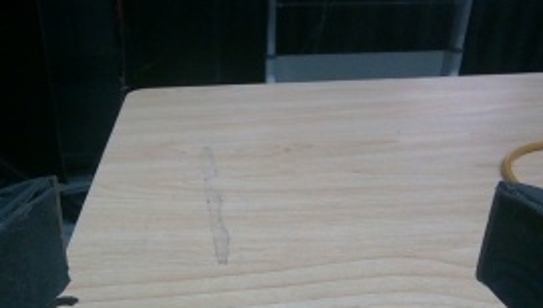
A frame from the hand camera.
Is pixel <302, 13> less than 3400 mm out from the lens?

Yes

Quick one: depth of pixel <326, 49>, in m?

The depth is 1.891 m.

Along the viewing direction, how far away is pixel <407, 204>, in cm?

Depth: 27.0 cm.

